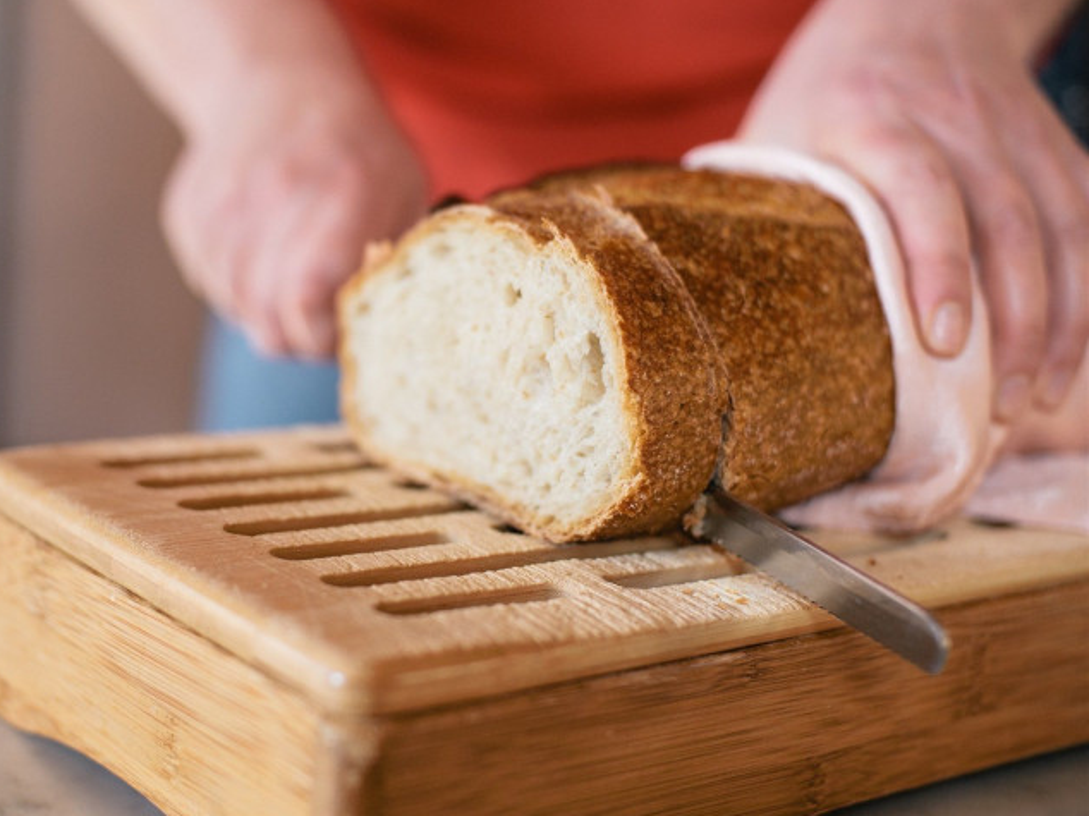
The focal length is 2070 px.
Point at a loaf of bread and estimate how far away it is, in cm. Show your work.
Pixel: (624, 351)
Endpoints: (340, 361), (887, 341)
Span in the image = sqrt((887 - 340)^2 + (361 - 341)^2) = 547 px
Physical span: about 16.9 cm
Distance = focal length * physical span / span in the image = 2070 * 16.9 / 547 = 64.0 cm
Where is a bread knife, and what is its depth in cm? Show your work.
Pixel: (821, 578)
Endpoints: (698, 509), (945, 653)
Span in the image = sqrt((945 - 698)^2 + (653 - 509)^2) = 286 px
Physical span: about 8.0 cm
Distance = focal length * physical span / span in the image = 2070 * 8.0 / 286 = 57.9 cm
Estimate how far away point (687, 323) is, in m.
0.617
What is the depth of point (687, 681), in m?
0.559
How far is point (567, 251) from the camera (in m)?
0.621
